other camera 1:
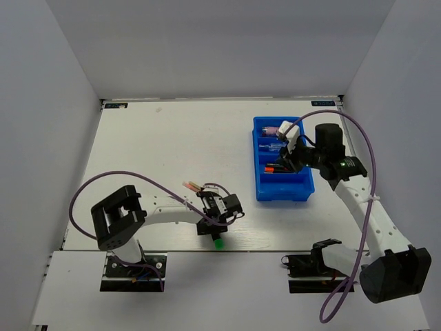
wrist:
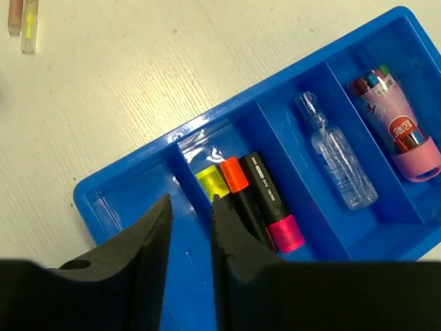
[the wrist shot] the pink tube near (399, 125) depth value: 14 inches
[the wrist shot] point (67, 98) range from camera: 13 inches
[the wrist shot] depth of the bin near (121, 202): 13 inches
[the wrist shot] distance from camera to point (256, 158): 14 inches
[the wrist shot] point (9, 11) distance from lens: 13 inches
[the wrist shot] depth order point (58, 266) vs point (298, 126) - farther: point (298, 126)
